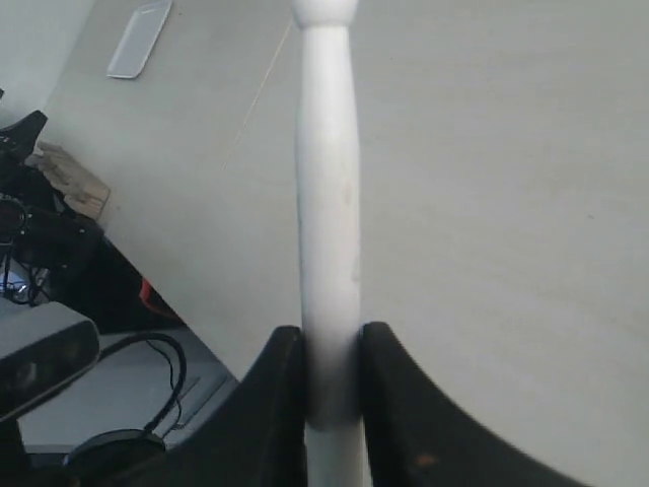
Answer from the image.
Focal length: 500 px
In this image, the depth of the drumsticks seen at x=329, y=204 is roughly 10.9 cm.
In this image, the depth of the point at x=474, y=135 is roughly 40.2 cm.
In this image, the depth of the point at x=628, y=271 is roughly 29.3 cm.
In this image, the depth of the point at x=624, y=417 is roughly 26.9 cm.
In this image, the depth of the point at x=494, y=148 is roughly 38.4 cm.
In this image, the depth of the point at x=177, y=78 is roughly 87.4 cm.
